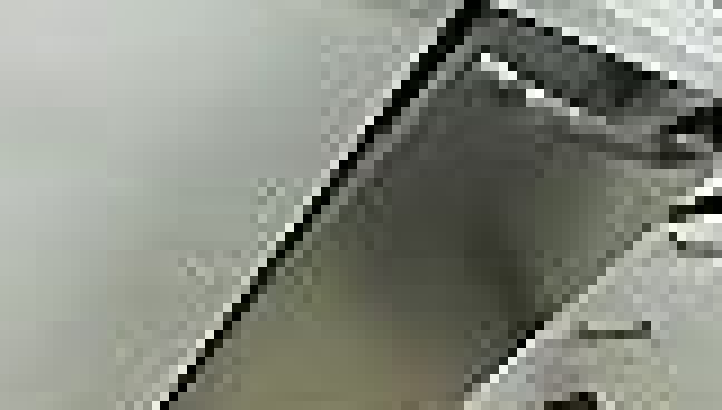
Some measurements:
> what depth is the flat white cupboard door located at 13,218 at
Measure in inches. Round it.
23 inches
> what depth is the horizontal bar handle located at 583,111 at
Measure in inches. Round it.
31 inches
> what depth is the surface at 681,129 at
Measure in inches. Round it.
34 inches
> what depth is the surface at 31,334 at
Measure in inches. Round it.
28 inches
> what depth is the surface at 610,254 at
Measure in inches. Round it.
46 inches
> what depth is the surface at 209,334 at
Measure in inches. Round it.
33 inches
